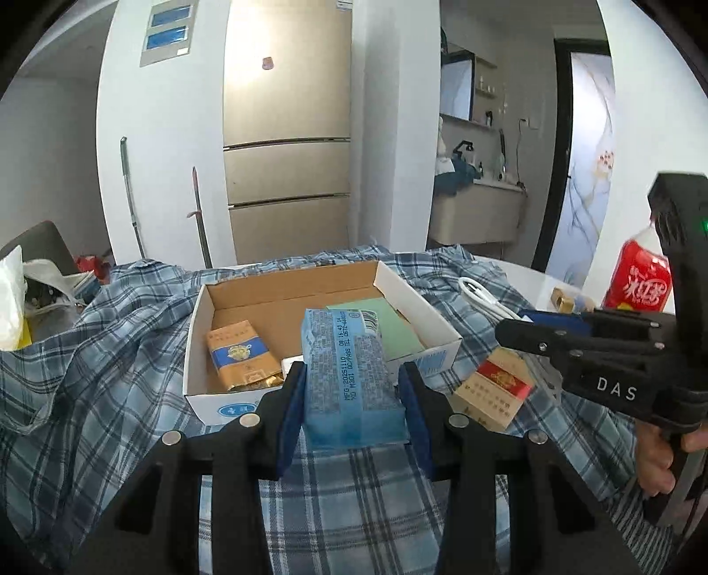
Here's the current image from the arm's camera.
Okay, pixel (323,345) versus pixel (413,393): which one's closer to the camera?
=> pixel (413,393)
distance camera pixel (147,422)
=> 0.169 m
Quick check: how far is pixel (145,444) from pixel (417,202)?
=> 1.429 m
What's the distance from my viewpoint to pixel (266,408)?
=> 0.082 m
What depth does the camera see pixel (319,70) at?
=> 0.792 m
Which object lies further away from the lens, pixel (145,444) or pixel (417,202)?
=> pixel (417,202)
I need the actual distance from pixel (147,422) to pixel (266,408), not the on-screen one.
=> 0.191 m
